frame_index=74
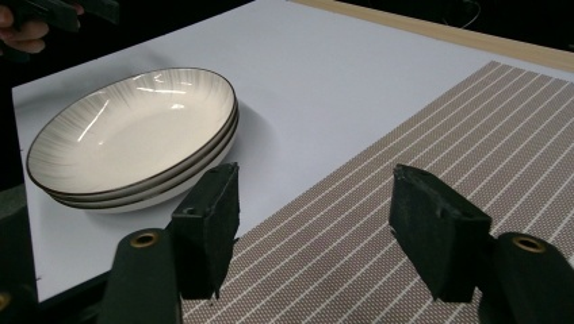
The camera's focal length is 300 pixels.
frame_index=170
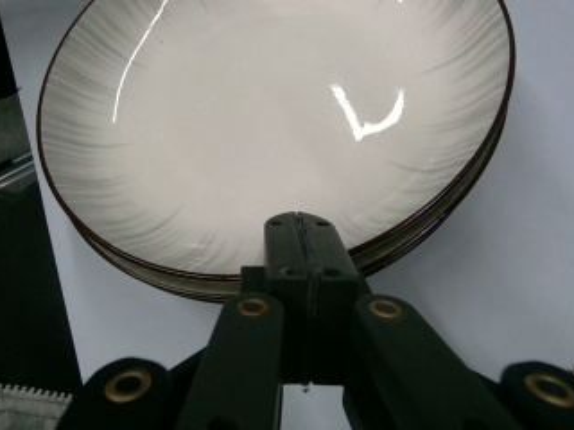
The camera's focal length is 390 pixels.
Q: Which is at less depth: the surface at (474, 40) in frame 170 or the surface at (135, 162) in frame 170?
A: The surface at (474, 40) in frame 170.
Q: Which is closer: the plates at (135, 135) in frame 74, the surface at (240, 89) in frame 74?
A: The plates at (135, 135) in frame 74.
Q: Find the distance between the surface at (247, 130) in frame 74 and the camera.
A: 31.0 centimetres.
